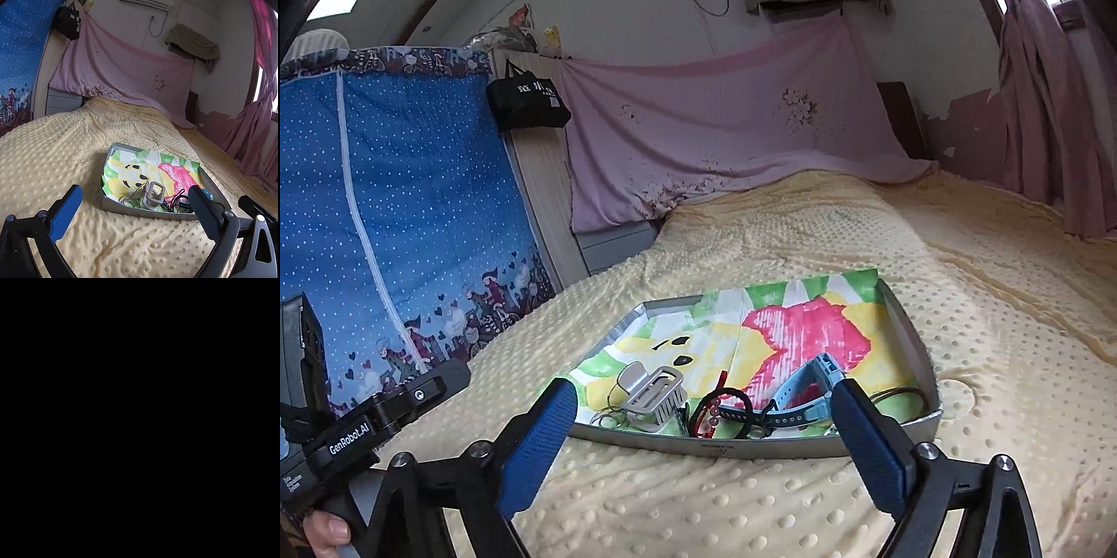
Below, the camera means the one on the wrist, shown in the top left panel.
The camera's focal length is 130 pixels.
How far is the dimpled yellow bedspread at x=31, y=162 from me, looking through this camera?
[A] 2.0 in
[B] 4.2 in
[C] 8.6 in
[D] 17.8 in
[C] 8.6 in
Taking the spot at pixel x=164, y=221 as the closer one, how much farther is the spot at pixel x=217, y=113?
[A] 46.5 in
[B] 27.8 in
[C] 77.8 in
[A] 46.5 in
The spot at pixel x=153, y=122 is how far from the dimpled yellow bedspread at x=31, y=162?
[A] 22.5 in
[B] 37.1 in
[B] 37.1 in
does the camera sit more than 30 in from the spot at pixel x=153, y=122
[A] No
[B] Yes
[B] Yes
Distance of the spot at pixel x=44, y=114 from the lens?
[A] 46.2 in
[B] 22.9 in
[A] 46.2 in
distance from camera to the spot at pixel x=185, y=104?
[A] 112.4 in
[B] 68.8 in
[B] 68.8 in
What is the depth value of the spot at pixel x=218, y=167?
[A] 61.7 in
[B] 30.1 in
[B] 30.1 in
Looking at this photo, what's the depth of the spot at pixel x=166, y=115?
[A] 53.6 in
[B] 32.2 in
[C] 89.1 in
[D] 148.3 in
[A] 53.6 in
